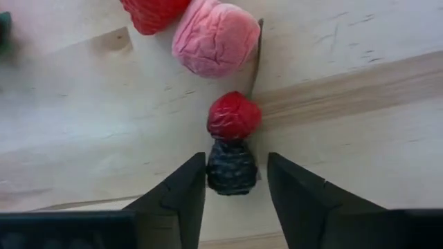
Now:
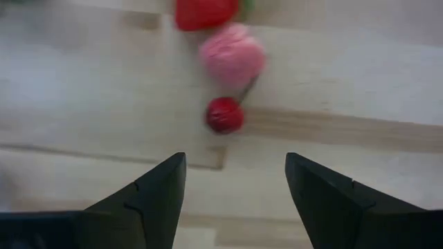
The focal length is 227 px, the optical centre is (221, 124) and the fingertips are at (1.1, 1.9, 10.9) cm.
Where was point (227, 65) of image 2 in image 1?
[203, 52]
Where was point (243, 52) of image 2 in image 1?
[216, 29]
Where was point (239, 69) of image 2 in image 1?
[222, 53]
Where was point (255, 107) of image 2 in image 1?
[272, 92]
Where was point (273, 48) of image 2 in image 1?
[268, 8]
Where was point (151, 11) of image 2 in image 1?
[116, 28]
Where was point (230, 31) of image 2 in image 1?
[193, 9]
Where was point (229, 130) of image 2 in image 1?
[241, 134]
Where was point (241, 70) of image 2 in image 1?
[224, 54]
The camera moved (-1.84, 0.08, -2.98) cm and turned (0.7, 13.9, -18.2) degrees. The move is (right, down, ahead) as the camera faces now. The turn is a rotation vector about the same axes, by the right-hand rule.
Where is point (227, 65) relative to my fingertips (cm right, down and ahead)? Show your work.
Match in image 1: (203, 52)
Lens distortion: small
Without the rotation = (203, 52) rotated by (-0.7, -13.9, 18.2) degrees = (171, 41)
Disparity in x = 171 - 227 = -56 px
Pixels from centre = 171 - 221 = -50 px
Depth = (focal length · move right - pixels from centre · move ahead) / disparity = (227 · (-1.84) - (-50) · (-2.98)) / (-56) = (-417.68 - 149) / (-56) = -566.68 / (-56) = 10.1 cm
Right of the camera = (x - centre x) · depth / focal length = (227 - 221) · 10.1 / 227 = 0.3 cm
Down from the camera = (y - centre y) · depth / focal length = (65 - 124) · 10.1 / 227 = -2.6 cm
Offset = (right, down, depth) - fingertips = (0.3, -2.6, 10.1) - (1.1, 1.9, 10.9) = (-0.8, -4.5, -0.8) cm
Would closing now pinch that exact spot? no
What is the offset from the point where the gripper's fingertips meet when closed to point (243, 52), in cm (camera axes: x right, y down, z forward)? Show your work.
Match in image 1: (216, 29)
Lens distortion: small
Without the rotation = (216, 29) rotated by (-0.7, -13.9, 18.2) degrees = (191, 25)
Disparity in x = 191 - 243 = -52 px
Pixels from centre = 191 - 221 = -30 px
Depth = (focal length · move right - pixels from centre · move ahead) / disparity = (227 · (-1.84) - (-30) · (-2.98)) / (-52) = (-417.68 - 89.4) / (-52) = -507.08 / (-52) = 9.8 cm
Right of the camera = (x - centre x) · depth / focal length = (243 - 221) · 9.8 / 227 = 0.9 cm
Down from the camera = (y - centre y) · depth / focal length = (52 - 124) · 9.8 / 227 = -3.1 cm
Offset = (right, down, depth) - fingertips = (0.9, -3.1, 9.8) - (1.1, 1.9, 10.9) = (-0.2, -5.0, -1.1) cm
Would closing now pinch that exact spot? no
